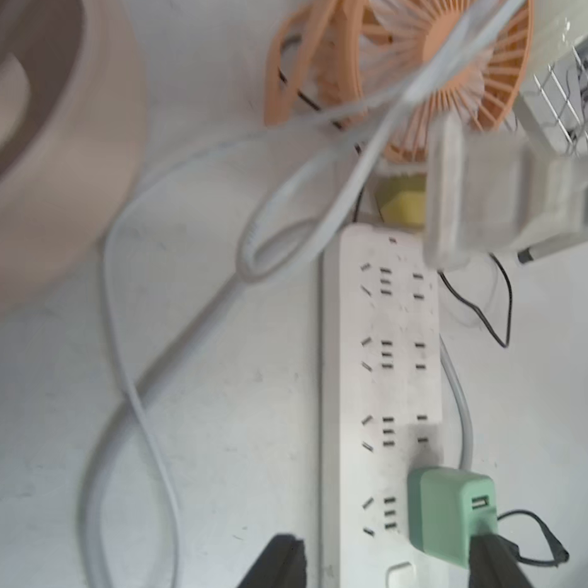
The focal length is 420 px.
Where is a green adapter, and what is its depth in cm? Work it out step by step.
Position in the image: (451, 496)
Endpoints: (409, 517), (496, 517)
Apparent size = 496 - 409 = 87 px
Actual size: about 5.1 cm
Depth = focal length * actual size / apparent size = 420 * 5.1 / 87 = 24.6 cm
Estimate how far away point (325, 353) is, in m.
0.263
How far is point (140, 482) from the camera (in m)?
0.201
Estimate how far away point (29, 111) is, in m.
0.182
